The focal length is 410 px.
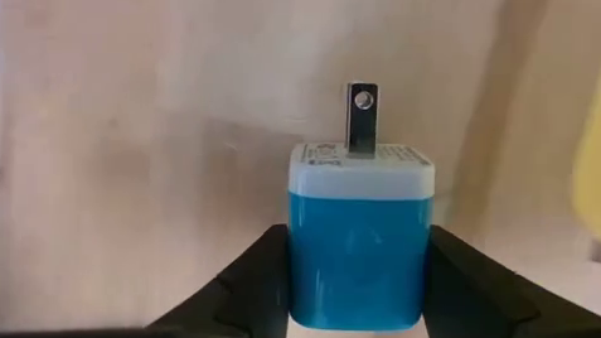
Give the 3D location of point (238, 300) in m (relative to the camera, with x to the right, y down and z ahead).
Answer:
(-0.010, 0.021, 0.065)

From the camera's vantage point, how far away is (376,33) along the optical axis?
105mm

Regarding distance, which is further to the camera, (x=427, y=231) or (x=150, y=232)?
(x=150, y=232)

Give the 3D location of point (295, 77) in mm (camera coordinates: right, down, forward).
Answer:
(-1, -24, 110)

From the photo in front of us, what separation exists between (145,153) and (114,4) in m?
0.040

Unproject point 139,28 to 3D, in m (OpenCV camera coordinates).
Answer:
(-0.043, -0.038, 0.113)

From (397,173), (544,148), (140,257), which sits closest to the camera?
(397,173)

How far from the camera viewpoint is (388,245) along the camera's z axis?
0.282 ft

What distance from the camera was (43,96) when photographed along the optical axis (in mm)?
120

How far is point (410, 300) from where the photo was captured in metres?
0.089

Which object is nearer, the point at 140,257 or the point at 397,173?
the point at 397,173

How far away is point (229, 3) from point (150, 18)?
0.072 feet

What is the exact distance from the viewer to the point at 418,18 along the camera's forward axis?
103mm

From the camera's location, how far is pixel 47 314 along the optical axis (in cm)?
13.5

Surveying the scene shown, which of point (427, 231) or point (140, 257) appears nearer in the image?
point (427, 231)

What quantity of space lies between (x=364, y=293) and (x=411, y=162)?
0.099 feet

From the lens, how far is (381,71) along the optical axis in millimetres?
107

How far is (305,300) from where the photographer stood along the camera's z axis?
0.090 m

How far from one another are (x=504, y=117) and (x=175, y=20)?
91 mm

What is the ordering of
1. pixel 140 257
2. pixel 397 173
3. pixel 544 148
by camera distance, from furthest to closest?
1. pixel 140 257
2. pixel 544 148
3. pixel 397 173

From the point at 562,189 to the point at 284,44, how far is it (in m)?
0.085

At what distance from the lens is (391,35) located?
0.105 m

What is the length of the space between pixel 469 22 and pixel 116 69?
0.311 ft
